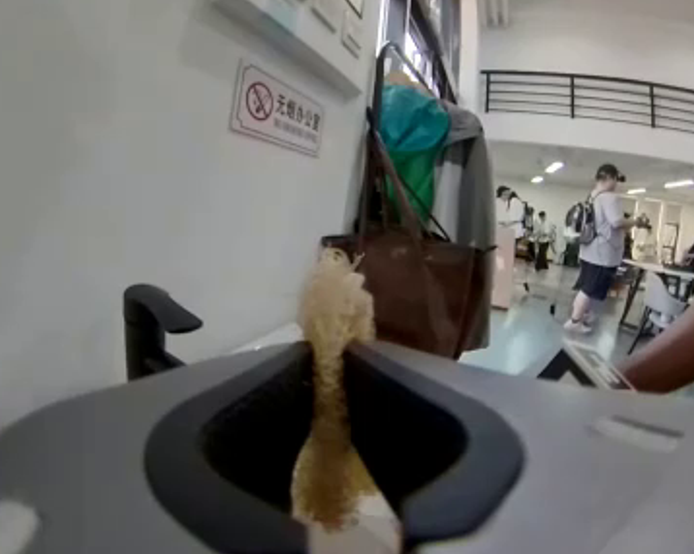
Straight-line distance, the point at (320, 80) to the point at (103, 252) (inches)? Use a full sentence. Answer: Going straight from the point at (320, 80) to the point at (103, 252) covers 20.8in.
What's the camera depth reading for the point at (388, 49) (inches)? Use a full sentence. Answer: The z-distance from the camera to the point at (388, 49) is 26.2in.
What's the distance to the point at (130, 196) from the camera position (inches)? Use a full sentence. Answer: In camera coordinates, the point at (130, 196) has a depth of 11.1in.
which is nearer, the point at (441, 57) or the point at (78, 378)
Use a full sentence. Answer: In the depth comparison of the point at (441, 57) and the point at (78, 378), the closer one is the point at (78, 378).
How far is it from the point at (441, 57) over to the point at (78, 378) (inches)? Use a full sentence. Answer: The straight-line distance between the point at (441, 57) and the point at (78, 378) is 134.7in.
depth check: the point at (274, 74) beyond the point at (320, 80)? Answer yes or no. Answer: no
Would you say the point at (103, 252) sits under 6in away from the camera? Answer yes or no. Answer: no
